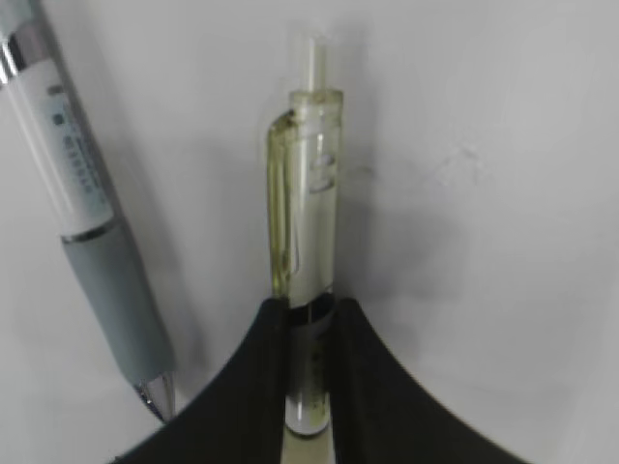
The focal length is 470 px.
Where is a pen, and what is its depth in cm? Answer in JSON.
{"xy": [102, 253], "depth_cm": 10.9}
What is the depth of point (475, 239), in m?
0.11
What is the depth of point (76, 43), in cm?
9.5
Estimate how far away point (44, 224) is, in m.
0.11
